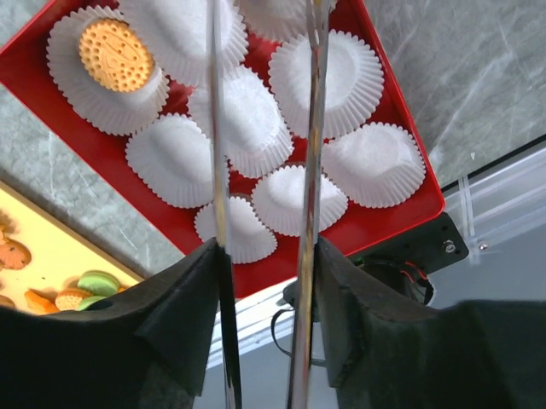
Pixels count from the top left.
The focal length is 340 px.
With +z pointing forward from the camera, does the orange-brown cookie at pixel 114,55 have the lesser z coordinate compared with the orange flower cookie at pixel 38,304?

yes

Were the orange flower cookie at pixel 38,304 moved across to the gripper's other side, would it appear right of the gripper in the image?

yes

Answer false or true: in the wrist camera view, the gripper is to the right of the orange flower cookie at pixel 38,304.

true

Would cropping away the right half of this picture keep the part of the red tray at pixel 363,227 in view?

no

